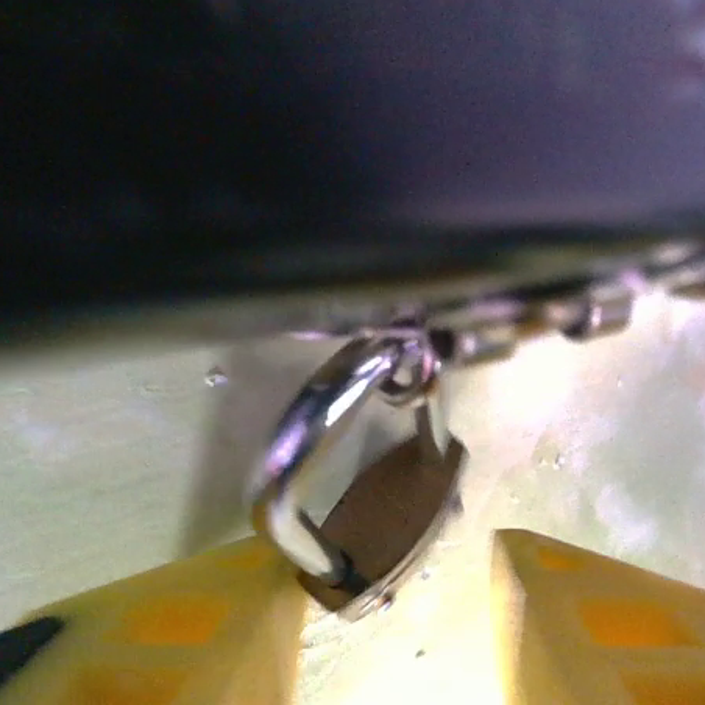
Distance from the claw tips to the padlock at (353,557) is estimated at 1 cm.
